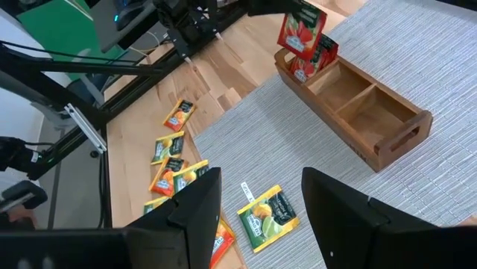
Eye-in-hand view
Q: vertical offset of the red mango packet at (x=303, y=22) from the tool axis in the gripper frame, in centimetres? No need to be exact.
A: Move the gripper 8 cm up.
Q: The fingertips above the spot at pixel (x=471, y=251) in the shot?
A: Yes.
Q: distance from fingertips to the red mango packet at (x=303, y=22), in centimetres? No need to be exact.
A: I estimate 29 cm.
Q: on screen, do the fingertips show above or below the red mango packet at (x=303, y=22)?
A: In the photo, the fingertips are below the red mango packet at (x=303, y=22).
